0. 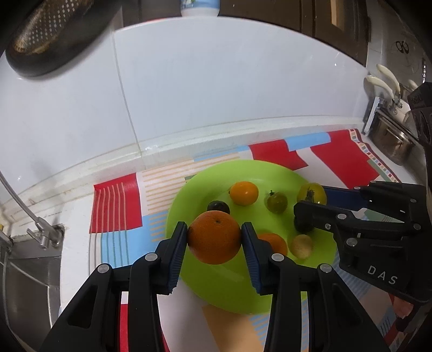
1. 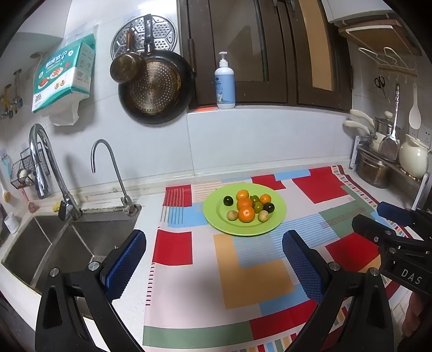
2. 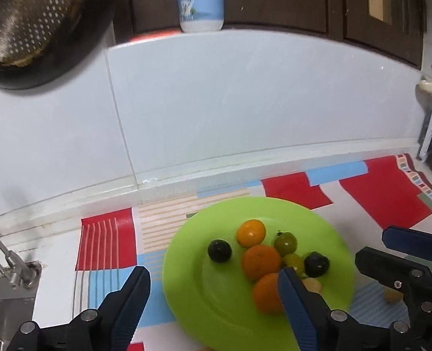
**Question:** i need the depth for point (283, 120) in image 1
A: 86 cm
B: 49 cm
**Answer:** B

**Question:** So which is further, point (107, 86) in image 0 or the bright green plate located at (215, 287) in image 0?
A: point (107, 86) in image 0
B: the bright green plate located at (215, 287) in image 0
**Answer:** A

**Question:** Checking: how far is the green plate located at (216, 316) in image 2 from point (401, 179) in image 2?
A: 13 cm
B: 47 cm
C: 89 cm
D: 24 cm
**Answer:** B

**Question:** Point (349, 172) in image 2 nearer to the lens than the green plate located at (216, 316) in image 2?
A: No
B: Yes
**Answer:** A

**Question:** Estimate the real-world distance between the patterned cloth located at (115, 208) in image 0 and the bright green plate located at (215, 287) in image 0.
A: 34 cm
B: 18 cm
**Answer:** B

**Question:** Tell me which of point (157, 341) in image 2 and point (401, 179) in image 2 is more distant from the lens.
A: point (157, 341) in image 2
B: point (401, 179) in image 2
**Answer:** B

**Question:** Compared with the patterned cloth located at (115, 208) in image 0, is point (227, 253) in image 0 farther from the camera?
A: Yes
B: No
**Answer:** B

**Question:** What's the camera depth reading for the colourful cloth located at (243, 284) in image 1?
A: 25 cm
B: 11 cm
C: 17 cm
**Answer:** A

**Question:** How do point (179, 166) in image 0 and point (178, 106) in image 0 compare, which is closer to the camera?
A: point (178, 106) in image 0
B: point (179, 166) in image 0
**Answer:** A

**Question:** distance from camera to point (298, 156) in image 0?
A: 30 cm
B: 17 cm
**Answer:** A

